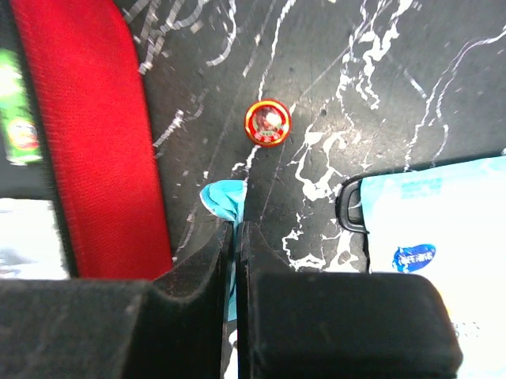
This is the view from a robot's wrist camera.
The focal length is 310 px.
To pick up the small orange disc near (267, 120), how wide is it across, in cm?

2.6 centimeters.

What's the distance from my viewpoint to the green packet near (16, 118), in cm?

15.9 centimeters.

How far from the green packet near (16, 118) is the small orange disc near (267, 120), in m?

0.131 meters.

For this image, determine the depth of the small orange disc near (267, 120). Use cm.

16.9 centimeters.

